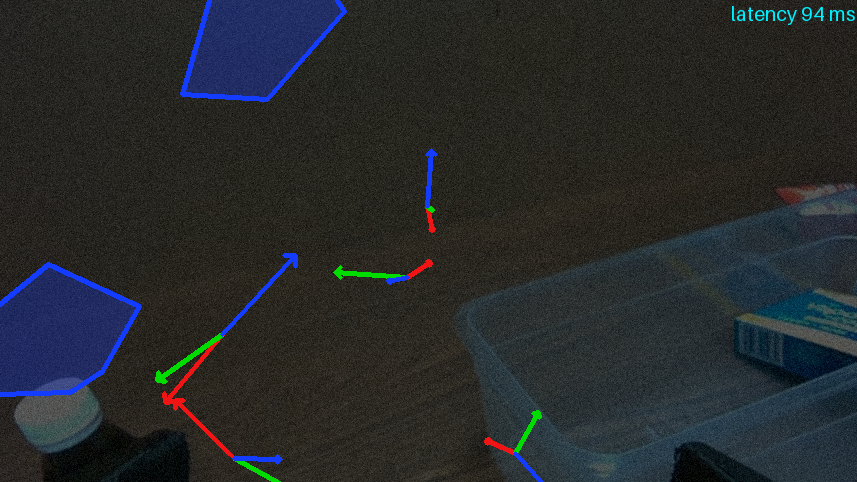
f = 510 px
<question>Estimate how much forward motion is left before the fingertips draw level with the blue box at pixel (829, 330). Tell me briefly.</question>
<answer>Roughly 7.9 inches ahead of the tips.</answer>
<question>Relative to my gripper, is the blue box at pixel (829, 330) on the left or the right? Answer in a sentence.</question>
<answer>I'd say right.</answer>
